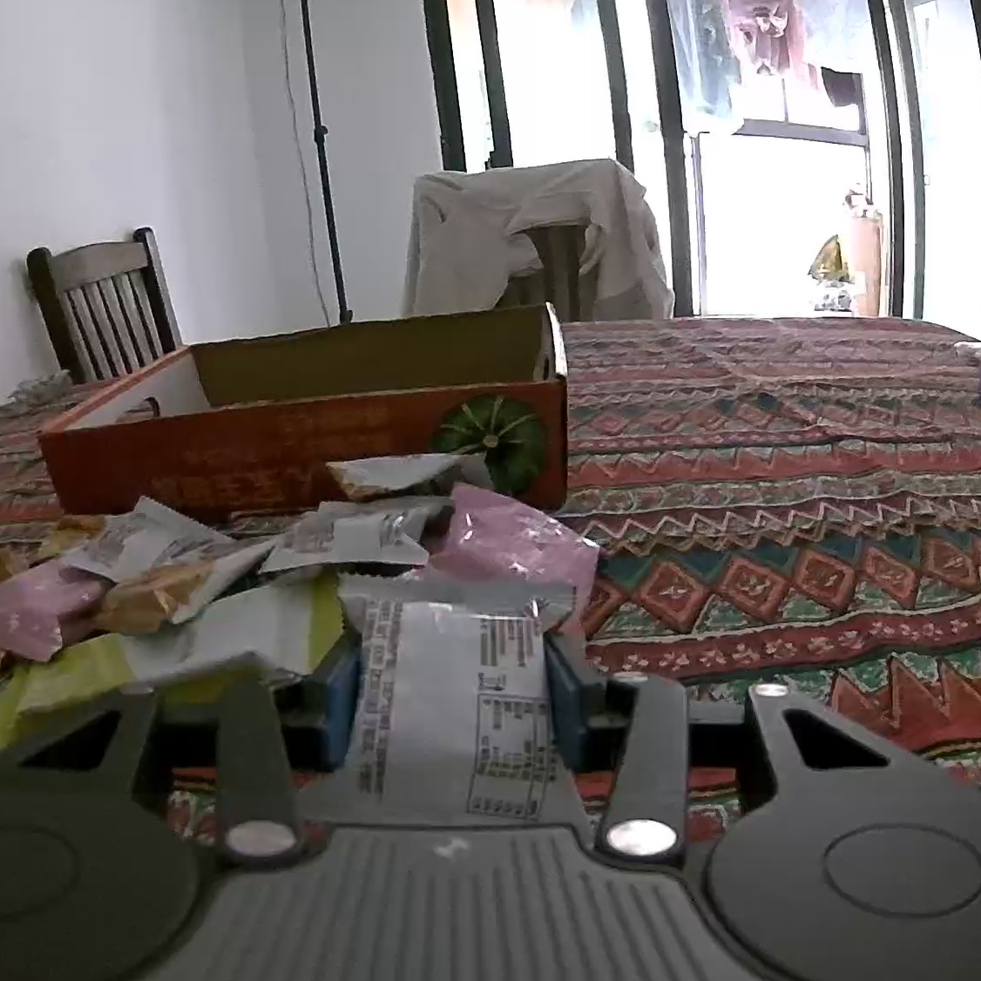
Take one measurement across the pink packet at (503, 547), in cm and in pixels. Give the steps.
True span ~ 6.0 cm
Edge pixels: (451, 522), (590, 590)
Span in the image = sqrt((590 - 451)**2 + (590 - 522)**2) = 155 px
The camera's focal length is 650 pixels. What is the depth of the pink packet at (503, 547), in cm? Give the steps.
Distance = focal length * true span / span in the image = 650 * 6.0 / 155 = 25.2 cm
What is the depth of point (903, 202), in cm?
178.2
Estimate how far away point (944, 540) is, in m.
0.257
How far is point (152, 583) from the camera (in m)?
0.233
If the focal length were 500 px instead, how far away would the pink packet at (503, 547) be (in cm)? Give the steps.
Distance = focal length * true span / span in the image = 500 * 6.0 / 155 = 19.4 cm
